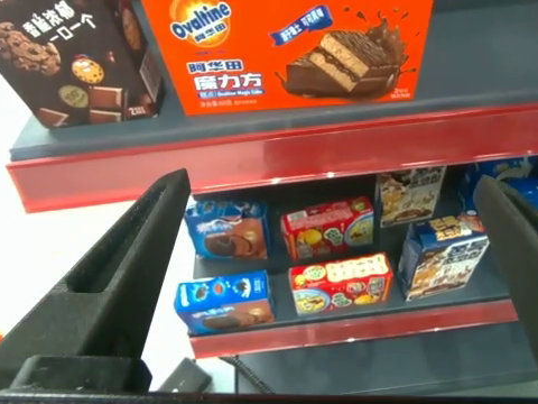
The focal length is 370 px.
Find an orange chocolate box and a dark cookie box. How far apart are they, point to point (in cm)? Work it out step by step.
Orange chocolate box: at (293, 51), depth ≈ 25.3 cm
Dark cookie box: at (62, 56), depth ≈ 24.9 cm
Difference across the image ≈ 15.8 cm
Depth difference = 25.3 - 24.9 = 0.4 cm
Distance = √(difference across the image² + depth difference²) = √(15.8² + 0.4²) = 15.8 cm
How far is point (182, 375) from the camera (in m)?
1.051
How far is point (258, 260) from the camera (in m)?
0.683
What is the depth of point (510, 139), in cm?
29.0
